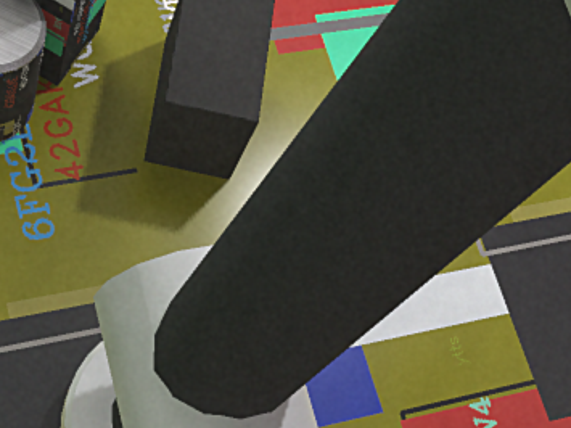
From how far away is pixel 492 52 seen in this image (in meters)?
0.39

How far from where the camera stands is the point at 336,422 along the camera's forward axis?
2.974 ft

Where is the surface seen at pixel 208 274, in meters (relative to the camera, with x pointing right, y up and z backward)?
(-0.038, -0.029, -0.620)

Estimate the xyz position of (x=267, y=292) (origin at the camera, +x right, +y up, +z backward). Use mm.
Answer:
(-8, -34, -563)

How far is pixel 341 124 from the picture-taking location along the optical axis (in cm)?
47.7

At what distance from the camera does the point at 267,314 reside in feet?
1.89

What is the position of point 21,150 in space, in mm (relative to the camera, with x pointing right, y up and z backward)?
(-194, 47, -929)

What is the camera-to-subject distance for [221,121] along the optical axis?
88.5 centimetres

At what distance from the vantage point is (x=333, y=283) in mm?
530

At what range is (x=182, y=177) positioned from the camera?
3.129 ft

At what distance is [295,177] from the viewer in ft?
1.70

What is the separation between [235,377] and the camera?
63.7cm

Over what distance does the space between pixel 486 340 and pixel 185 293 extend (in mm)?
373
